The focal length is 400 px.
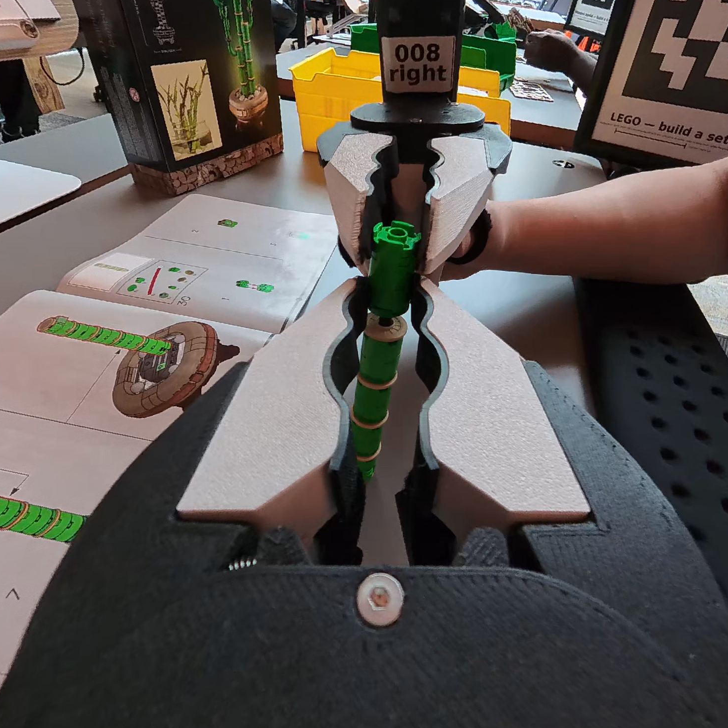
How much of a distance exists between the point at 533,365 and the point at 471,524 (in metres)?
0.040

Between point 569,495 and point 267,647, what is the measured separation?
0.160 feet

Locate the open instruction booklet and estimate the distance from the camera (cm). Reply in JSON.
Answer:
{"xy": [70, 385], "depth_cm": 24.9}

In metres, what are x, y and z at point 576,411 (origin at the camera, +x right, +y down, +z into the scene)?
(0.044, 0.009, 0.080)

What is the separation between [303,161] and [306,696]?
1.875ft

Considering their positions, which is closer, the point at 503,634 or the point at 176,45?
the point at 503,634

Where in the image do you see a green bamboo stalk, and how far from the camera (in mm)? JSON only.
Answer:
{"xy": [376, 385], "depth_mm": 162}

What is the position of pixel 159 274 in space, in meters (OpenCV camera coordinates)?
(-0.159, -0.074, 0.325)

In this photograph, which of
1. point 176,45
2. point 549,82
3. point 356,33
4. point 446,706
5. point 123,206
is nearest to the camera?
point 446,706

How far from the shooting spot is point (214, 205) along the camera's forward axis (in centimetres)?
42.1

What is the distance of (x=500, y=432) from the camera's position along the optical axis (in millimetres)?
77

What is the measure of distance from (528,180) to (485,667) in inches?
24.46

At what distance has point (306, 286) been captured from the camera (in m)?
0.332

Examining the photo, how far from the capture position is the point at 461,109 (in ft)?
0.659

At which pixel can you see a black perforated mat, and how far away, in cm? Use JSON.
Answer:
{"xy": [715, 437], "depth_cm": 22.4}

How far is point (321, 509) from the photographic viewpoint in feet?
0.251

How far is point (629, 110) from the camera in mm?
531

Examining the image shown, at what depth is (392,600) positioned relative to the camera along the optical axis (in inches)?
2.19

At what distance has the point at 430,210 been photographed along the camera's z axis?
0.130m

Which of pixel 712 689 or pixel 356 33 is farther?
pixel 356 33
